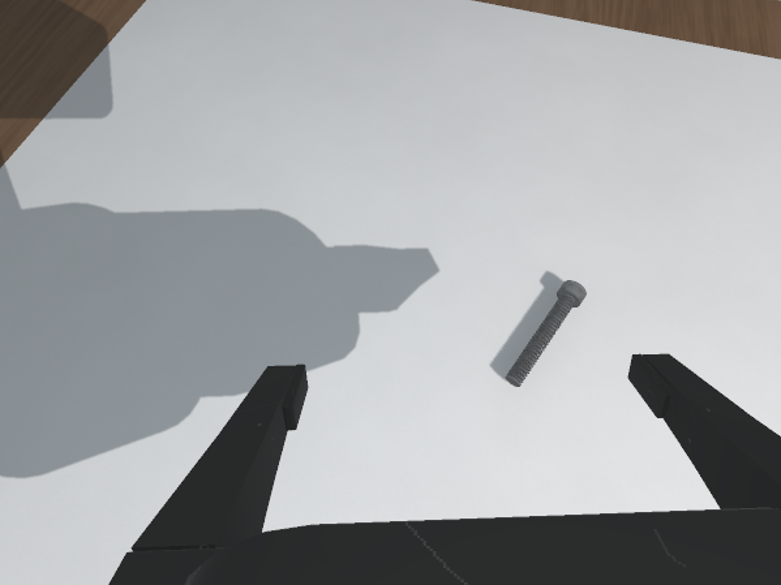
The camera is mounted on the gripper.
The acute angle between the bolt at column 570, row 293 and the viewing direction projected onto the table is 42°.
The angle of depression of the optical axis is 64°.
